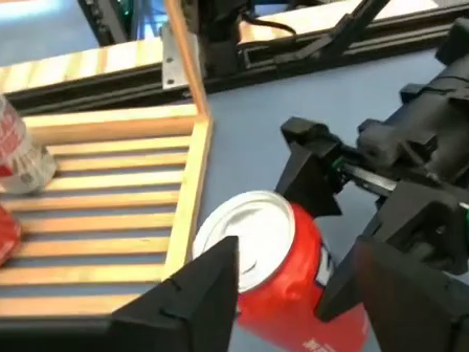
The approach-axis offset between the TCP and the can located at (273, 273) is 23 mm.
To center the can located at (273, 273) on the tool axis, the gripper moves 7 mm left and 25 mm down.
